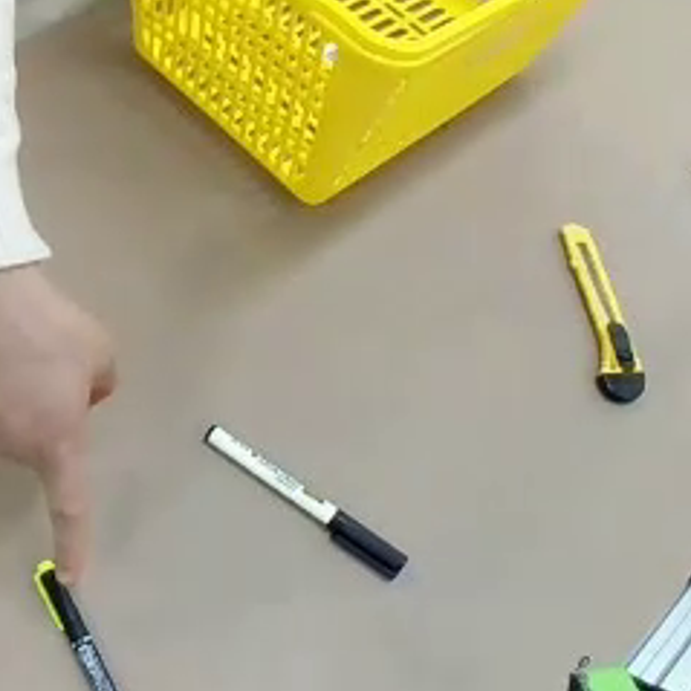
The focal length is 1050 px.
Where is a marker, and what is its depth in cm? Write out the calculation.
Position in the image: (365, 544)
Edge pixels: (209, 434), (400, 570)
Size in pixels = sqrt((400 - 209)^2 + (570 - 434)^2) = 234 px
Actual size: about 13.5 cm
Distance = focal length * actual size / size in pixels = 1050 * 13.5 / 234 = 60.6 cm
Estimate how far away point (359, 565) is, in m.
0.592
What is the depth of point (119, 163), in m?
0.695
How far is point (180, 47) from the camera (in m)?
0.684
